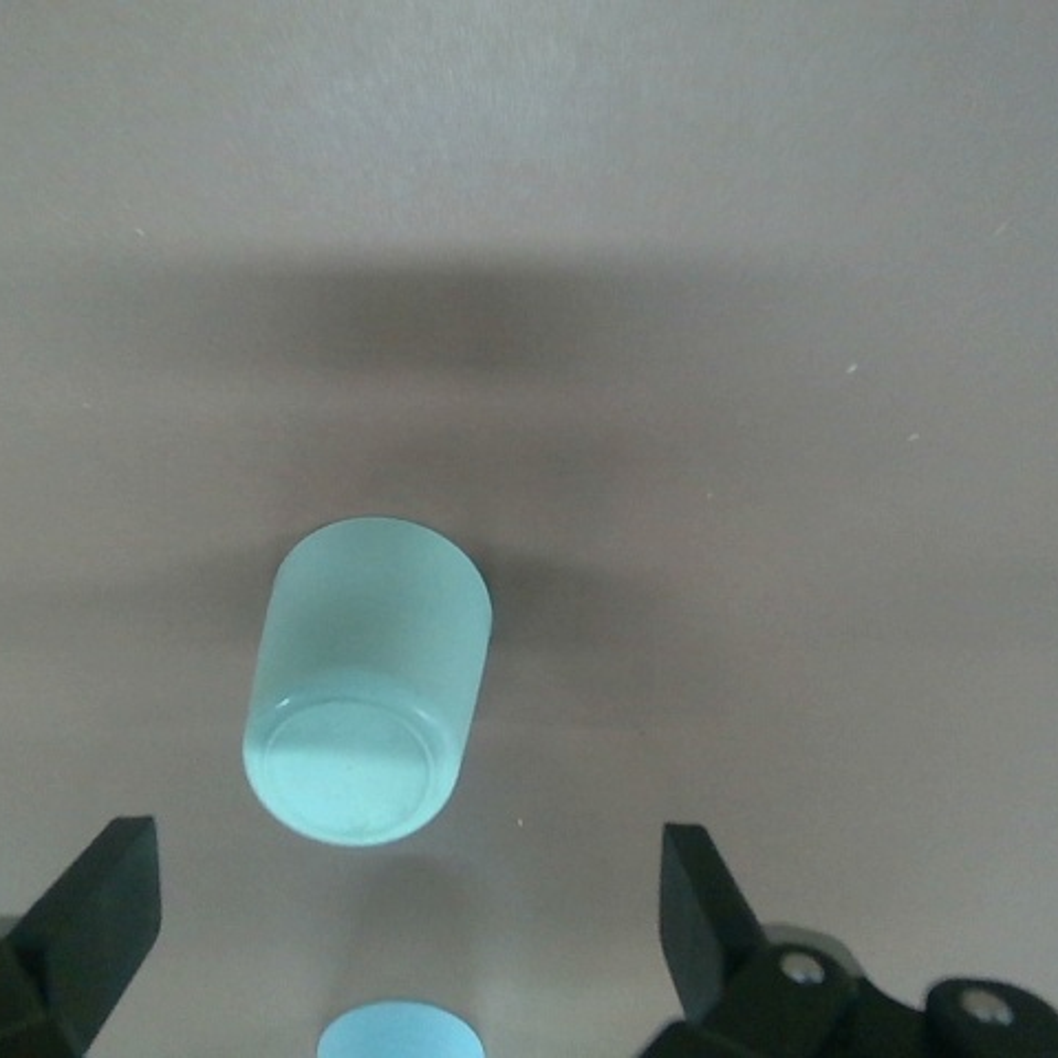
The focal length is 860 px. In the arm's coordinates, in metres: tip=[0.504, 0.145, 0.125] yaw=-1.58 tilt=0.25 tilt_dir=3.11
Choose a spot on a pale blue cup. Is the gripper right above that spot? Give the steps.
Pale blue cup: pixel (373, 644)
Spot straight below the gripper: (430, 684)
Gap right in the image ≈ -0.015 m
Gap up in the image ≈ 0.008 m
Image right, in the arm's axes = (cos(yaw), sin(yaw)) = (cos(-1.58), sin(-1.58)) = (-0.009, -1.000)
Image up, in the arm's axes = (-sin(yaw), cos(yaw)) = (1.000, -0.009)
Move = gap right · image right + gap up · image up = -0.015 · (-0.009, -1.000) + 0.008 · (1.000, -0.009) = (0.008, 0.015) m
Target = tip + move = (0.504, 0.145) + (0.008, 0.015) = (0.512, 0.160) m
Length of the move = √(0.008² + 0.015²) = 0.017 m
Lined up (within 0.02 m)? 0.017 < 0.02, so yes
